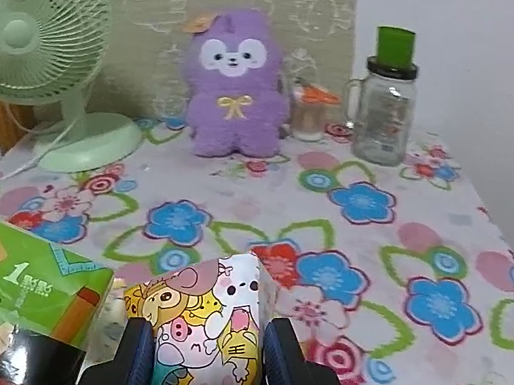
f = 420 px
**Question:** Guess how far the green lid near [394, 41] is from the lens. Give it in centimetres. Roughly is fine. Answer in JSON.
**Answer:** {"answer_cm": 45}

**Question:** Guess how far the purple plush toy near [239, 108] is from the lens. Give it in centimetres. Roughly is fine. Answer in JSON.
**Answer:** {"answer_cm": 54}

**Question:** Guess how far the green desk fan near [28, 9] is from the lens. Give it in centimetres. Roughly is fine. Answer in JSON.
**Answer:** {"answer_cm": 39}

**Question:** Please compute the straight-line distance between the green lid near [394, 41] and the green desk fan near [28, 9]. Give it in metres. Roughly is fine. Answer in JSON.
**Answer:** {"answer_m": 0.44}

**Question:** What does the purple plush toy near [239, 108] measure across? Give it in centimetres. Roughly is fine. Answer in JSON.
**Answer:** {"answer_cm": 12}

